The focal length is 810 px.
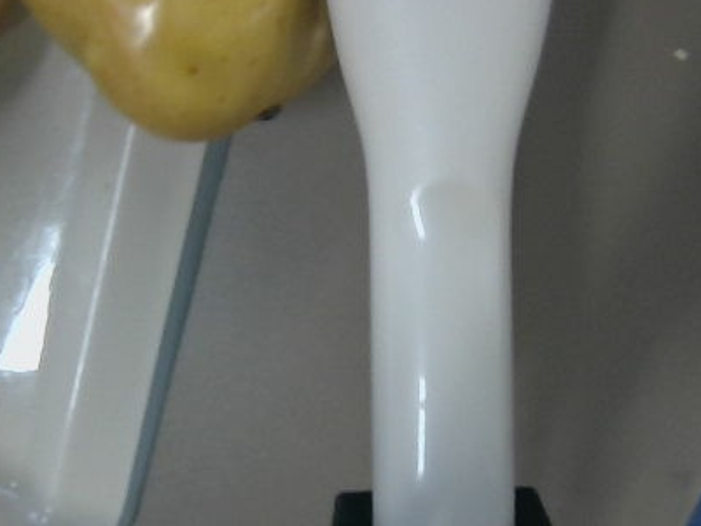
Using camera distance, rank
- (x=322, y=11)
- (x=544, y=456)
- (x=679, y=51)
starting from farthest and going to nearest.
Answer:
(x=544, y=456) > (x=679, y=51) > (x=322, y=11)

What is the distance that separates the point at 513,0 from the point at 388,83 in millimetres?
23

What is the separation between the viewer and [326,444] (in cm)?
20.8

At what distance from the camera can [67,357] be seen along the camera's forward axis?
20.0 centimetres

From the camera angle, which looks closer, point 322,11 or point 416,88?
point 416,88

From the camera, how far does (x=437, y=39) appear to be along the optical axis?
0.399 feet

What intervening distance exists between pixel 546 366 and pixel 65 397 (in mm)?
119

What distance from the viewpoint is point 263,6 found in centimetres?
13.6

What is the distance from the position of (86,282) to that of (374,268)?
0.306ft

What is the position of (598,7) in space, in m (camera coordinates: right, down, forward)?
(0.056, -0.058, 0.182)

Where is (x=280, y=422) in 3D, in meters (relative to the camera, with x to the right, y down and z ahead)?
(-0.018, 0.040, 0.207)

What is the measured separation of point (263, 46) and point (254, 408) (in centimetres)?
10.0

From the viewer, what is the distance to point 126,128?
0.19 metres

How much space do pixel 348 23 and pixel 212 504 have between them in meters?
0.14

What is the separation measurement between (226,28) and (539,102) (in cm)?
8.2

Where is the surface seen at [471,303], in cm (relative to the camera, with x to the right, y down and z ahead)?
(1.9, 0.6, 12.6)

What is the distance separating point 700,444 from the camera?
0.676ft

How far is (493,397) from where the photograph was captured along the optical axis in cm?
12.7

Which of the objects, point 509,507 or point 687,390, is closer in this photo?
point 509,507

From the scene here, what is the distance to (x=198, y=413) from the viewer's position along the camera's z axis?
8.14 inches

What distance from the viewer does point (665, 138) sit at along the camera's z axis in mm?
188

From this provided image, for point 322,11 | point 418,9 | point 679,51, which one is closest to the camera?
point 418,9

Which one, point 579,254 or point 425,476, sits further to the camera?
point 579,254
